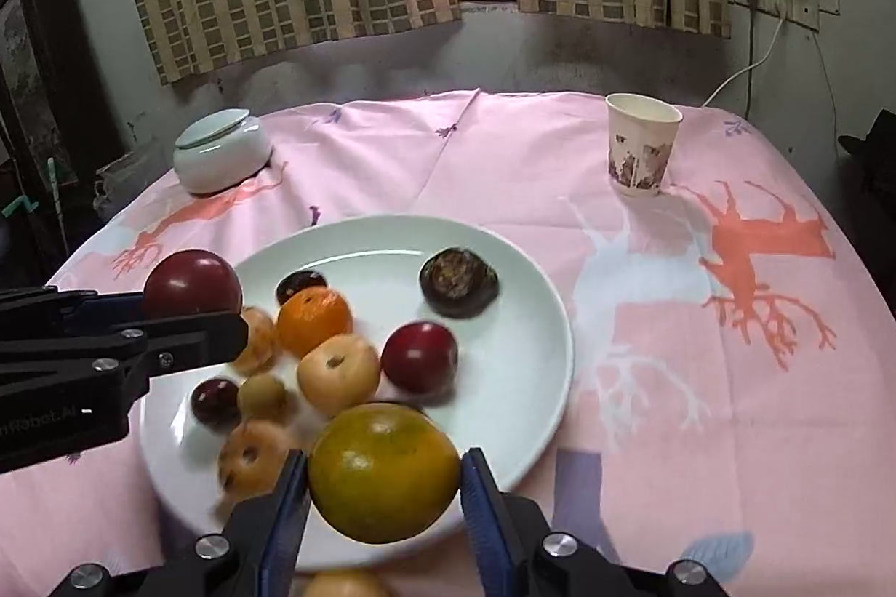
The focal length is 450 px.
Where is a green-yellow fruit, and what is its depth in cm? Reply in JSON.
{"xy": [384, 472], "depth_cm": 10.3}
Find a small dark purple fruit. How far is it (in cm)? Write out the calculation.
Location: (460, 285)
Edge pixels: (432, 308), (481, 259)
Size in the image = √((481 - 432)² + (308 - 259)²) = 69 px
Real size ≈ 4.3 cm
Distance from the camera = focal length × real size / size in the image = 450 × 4.3 / 69 = 28.0 cm
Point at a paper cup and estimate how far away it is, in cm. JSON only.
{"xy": [642, 124], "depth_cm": 29.2}
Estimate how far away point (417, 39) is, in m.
0.918
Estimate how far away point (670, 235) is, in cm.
29.5
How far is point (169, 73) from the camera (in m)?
1.064
